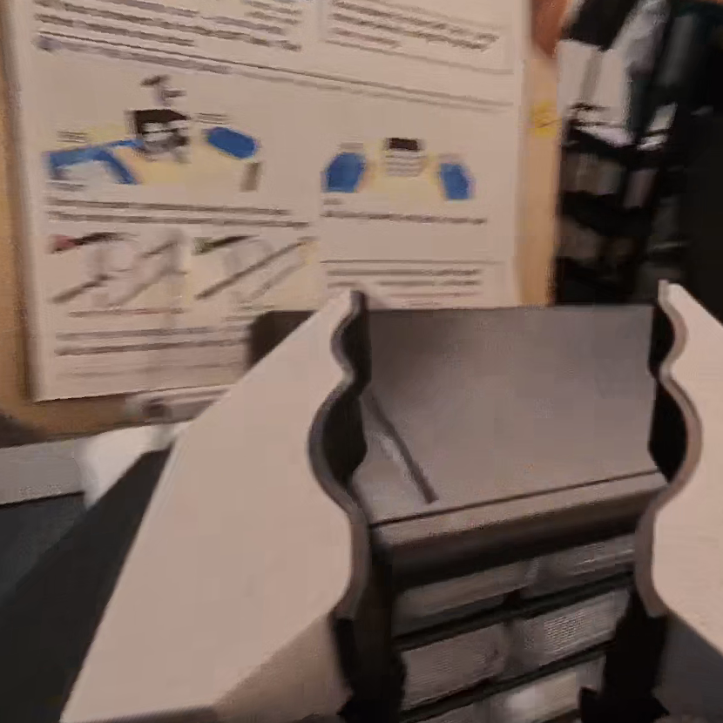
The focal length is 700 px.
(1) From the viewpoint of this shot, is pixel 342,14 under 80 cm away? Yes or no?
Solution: Yes.
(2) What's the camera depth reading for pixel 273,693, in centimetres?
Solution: 7.0
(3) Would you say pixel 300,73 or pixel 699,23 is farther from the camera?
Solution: pixel 699,23
